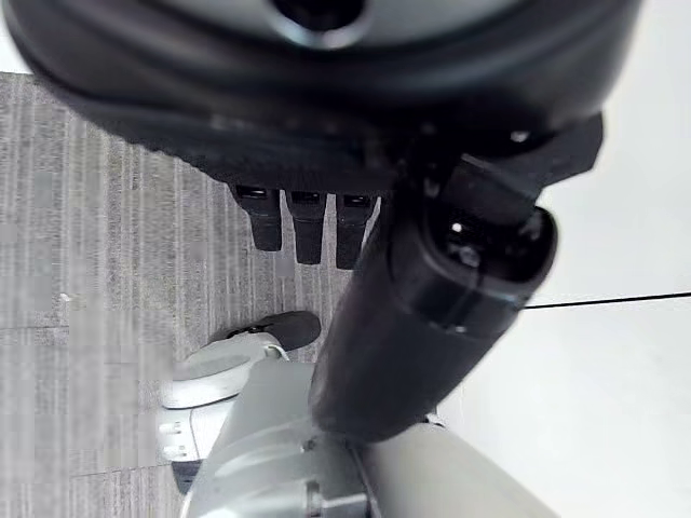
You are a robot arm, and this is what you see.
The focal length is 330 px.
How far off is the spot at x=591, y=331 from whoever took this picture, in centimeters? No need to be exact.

That's 35 cm.

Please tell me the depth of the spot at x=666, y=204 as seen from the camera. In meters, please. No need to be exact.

0.28 m.

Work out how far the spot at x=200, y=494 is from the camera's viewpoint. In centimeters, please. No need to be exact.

It's 10 cm away.

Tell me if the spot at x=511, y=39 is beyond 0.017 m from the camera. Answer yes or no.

Yes.

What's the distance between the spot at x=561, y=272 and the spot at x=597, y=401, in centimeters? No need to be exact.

My estimate is 14 cm.

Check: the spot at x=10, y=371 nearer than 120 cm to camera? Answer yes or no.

Yes.

